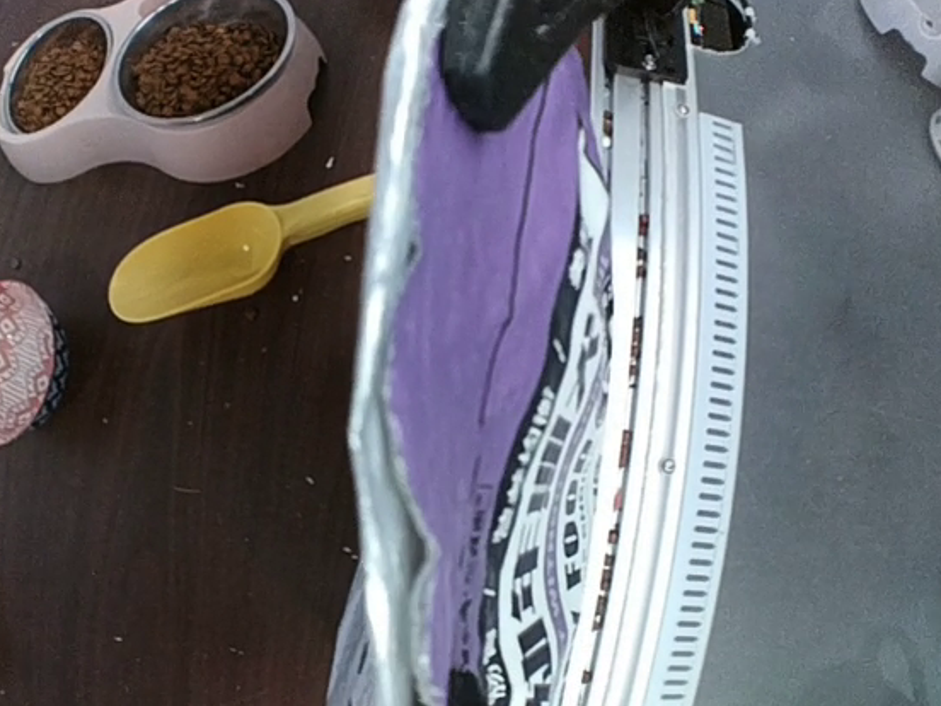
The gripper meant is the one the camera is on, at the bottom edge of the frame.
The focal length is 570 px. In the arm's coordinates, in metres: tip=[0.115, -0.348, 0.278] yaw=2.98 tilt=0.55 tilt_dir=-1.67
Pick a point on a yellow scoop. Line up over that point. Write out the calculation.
Yellow scoop: at (215, 258)
Where the gripper would land: (453, 539)
Gap right in the picture ≈ -0.150 m
Gap up in the picture ≈ 0.172 m
Picture right, in the arm's axes = (cos(yaw), sin(yaw)) = (cos(2.98), sin(2.98)) = (-0.987, 0.161)
Picture up, in the arm's axes = (-sin(yaw), cos(yaw)) = (-0.161, -0.987)
Move = gap right × picture right + gap up × picture up = -0.150 × (-0.987, 0.161) + 0.172 × (-0.161, -0.987) = (0.120, -0.194) m
Goal = tip + move = (0.115, -0.348) + (0.120, -0.194) = (0.235, -0.542) m
Length of the move = √(0.120² + (-0.194)²) = 0.228 m
Lined up already (within 0.02 m)? 0.228 ≥ 0.02, so no
